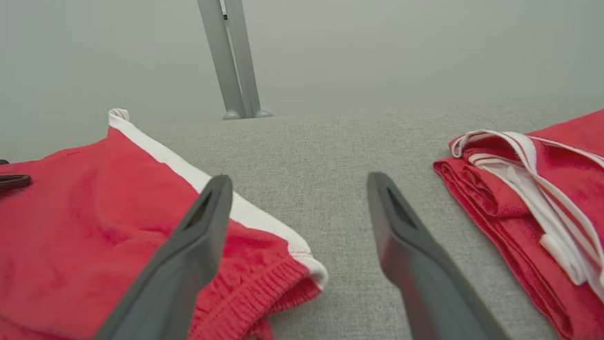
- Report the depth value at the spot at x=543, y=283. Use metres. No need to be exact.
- 0.17 m or so.
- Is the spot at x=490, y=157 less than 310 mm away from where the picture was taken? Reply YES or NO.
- YES
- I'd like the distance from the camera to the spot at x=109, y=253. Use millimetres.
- I'd estimate 191 mm.
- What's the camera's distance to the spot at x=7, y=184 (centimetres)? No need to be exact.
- Looks like 26 cm.
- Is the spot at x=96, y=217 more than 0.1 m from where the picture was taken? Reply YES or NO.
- YES
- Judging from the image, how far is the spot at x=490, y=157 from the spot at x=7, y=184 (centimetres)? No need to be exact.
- I get 37 cm.
